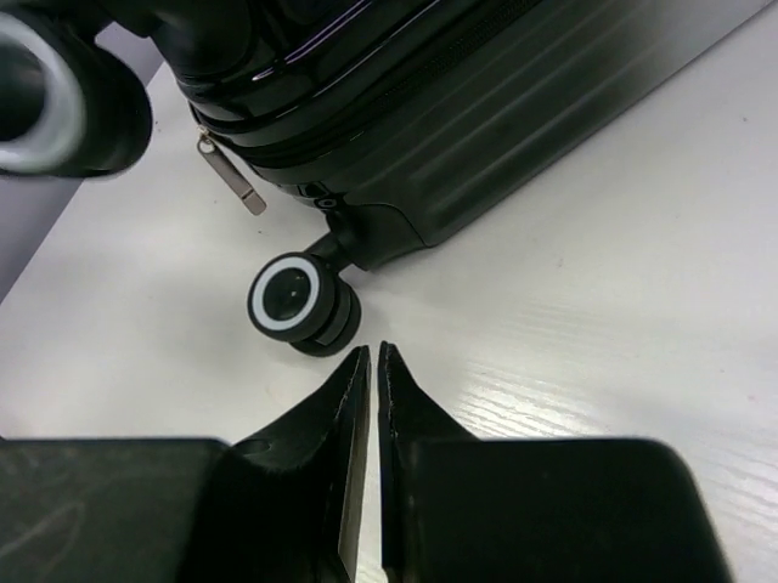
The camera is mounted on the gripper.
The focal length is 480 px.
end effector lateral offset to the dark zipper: 36 millimetres right.
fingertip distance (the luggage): 117 millimetres.
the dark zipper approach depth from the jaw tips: 127 millimetres.
